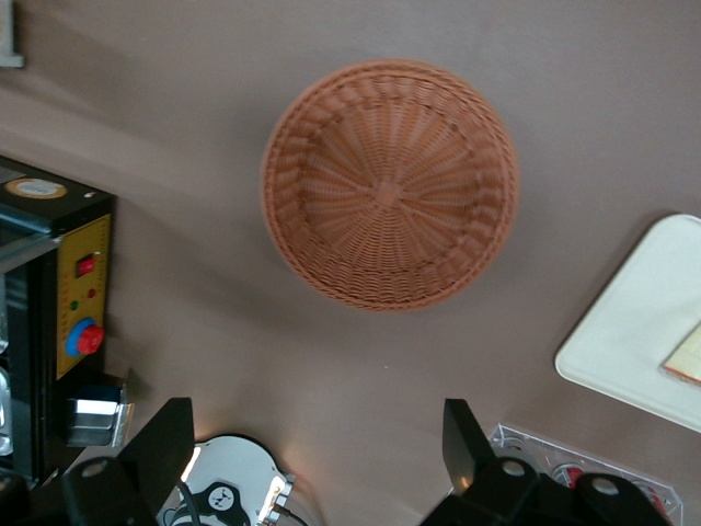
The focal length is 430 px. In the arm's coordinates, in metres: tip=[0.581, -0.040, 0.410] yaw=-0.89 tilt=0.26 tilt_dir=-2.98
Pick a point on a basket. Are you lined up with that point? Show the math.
Basket: pixel (390, 172)
Where the gripper would land: (383, 188)
Offset right in the image ≈ 0.009 m
Offset up in the image ≈ 0.020 m
Image right, in the arm's axes = (cos(yaw), sin(yaw)) = (cos(-0.89), sin(-0.89)) = (0.629, -0.777)
Image up, in the arm's axes = (-sin(yaw), cos(yaw)) = (0.777, 0.629)
Move = offset right × image right + offset up × image up = 0.009 × (0.629, -0.777) + 0.020 × (0.777, 0.629) = (0.021, 0.006) m
Goal = tip + move = (0.581, -0.040) + (0.021, 0.006) = (0.602, -0.034) m
Distance to move = √(0.021² + 0.006²) = 0.022 m
Lined up (within 0.02 m)? 0.022 ≥ 0.02, so no
